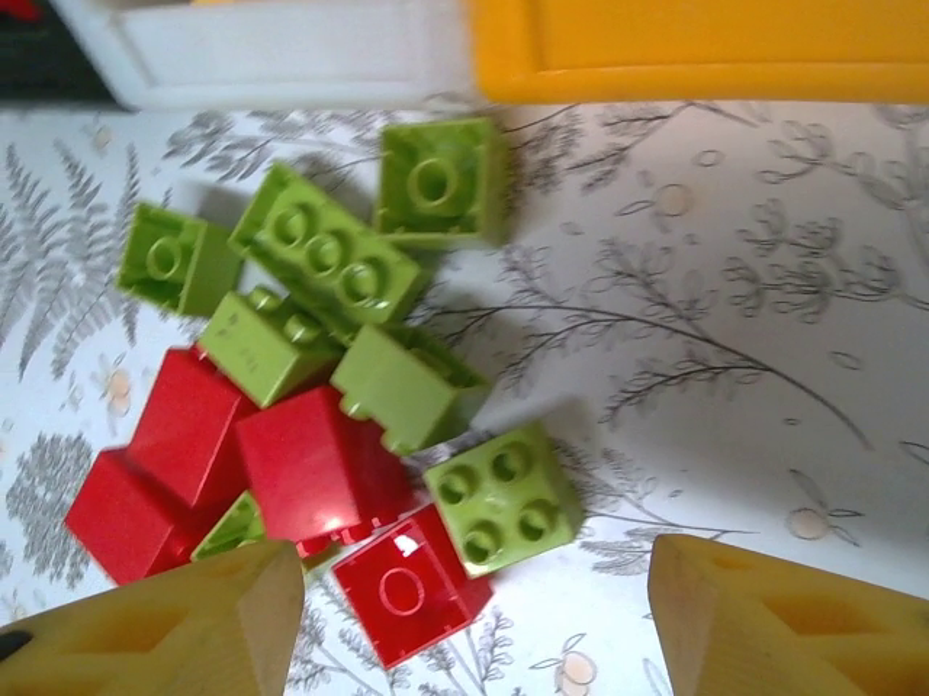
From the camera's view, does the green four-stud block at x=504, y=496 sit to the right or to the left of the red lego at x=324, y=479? right
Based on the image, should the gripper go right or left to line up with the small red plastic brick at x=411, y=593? left
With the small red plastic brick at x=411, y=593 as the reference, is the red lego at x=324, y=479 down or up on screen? up
